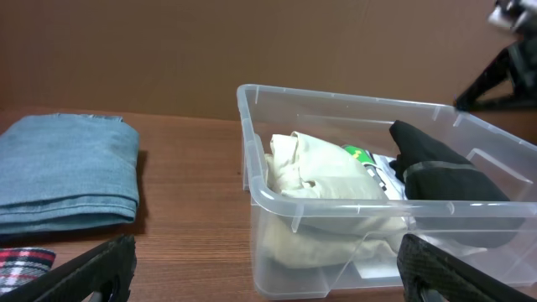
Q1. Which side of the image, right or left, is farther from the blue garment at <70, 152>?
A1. right

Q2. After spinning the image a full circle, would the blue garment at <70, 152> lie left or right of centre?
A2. left

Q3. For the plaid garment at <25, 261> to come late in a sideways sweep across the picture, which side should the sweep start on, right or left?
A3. right

